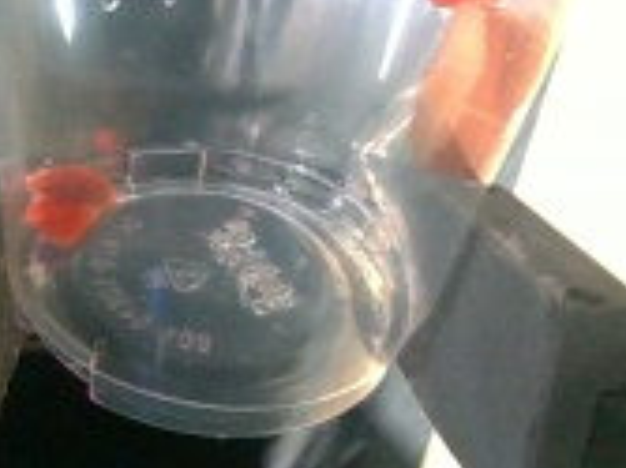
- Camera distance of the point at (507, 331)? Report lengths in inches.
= 3.5
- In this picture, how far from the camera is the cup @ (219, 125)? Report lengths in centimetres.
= 7.3
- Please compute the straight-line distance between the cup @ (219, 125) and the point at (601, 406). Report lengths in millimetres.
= 45
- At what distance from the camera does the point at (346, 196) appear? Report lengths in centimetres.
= 8.0
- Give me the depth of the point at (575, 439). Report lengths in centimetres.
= 8.6
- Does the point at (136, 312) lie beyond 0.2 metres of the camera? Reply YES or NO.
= NO
